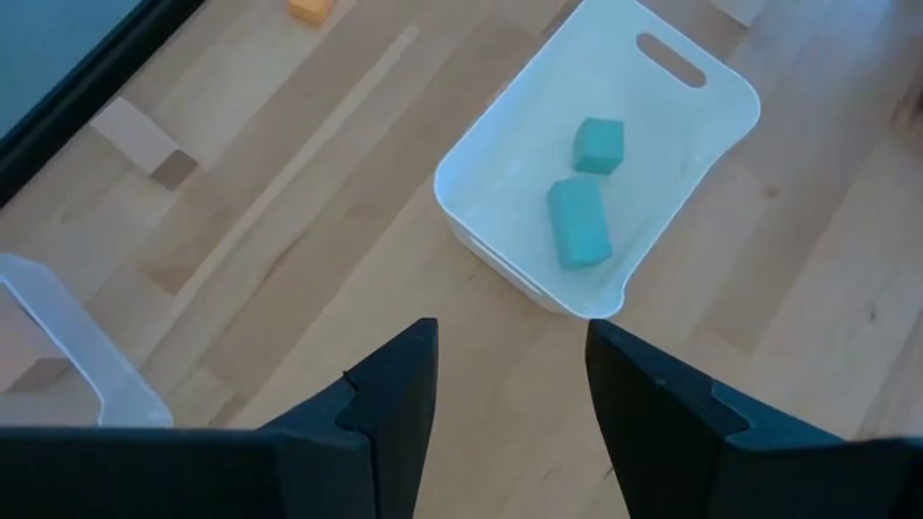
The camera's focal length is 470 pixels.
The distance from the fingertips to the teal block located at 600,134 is 11.3 in.
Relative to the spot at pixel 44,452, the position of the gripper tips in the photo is higher.
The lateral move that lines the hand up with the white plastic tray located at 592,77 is 3.6 in to the right.
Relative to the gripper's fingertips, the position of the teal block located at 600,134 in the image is higher.
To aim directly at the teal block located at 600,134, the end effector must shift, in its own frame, up.
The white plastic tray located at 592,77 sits 15.0 in from the camera.
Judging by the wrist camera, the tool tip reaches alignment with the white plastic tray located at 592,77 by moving up.
